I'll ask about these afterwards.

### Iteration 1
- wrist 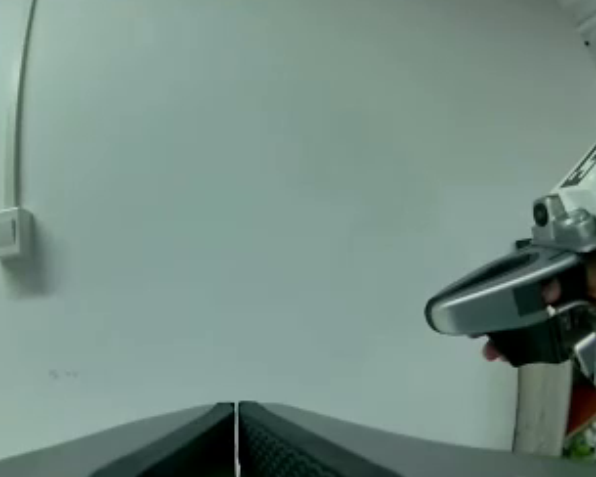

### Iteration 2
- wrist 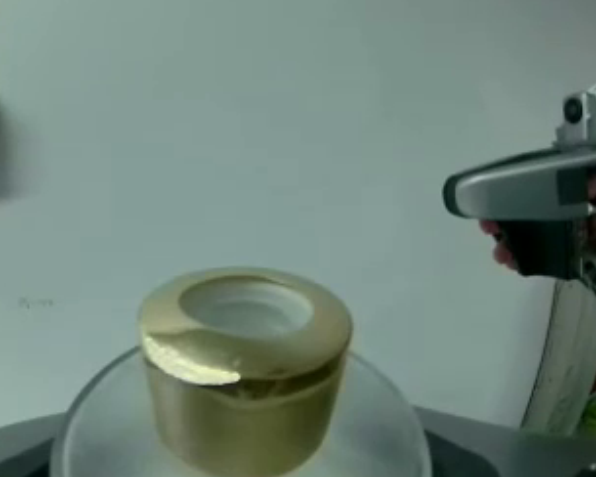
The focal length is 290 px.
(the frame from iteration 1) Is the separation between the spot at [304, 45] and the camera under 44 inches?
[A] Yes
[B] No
A
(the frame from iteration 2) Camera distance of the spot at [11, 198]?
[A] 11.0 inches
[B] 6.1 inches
A
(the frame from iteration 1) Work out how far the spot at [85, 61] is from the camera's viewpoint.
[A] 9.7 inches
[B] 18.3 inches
B
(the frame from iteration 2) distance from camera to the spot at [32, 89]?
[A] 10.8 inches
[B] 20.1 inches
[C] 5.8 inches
A
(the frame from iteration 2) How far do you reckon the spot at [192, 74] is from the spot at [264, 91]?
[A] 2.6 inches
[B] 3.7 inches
B
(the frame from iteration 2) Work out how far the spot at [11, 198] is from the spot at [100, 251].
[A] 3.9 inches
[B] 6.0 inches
B
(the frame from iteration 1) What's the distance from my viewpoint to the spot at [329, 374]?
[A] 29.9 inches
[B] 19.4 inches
B
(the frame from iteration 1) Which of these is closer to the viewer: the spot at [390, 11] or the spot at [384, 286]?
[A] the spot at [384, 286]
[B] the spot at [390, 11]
A
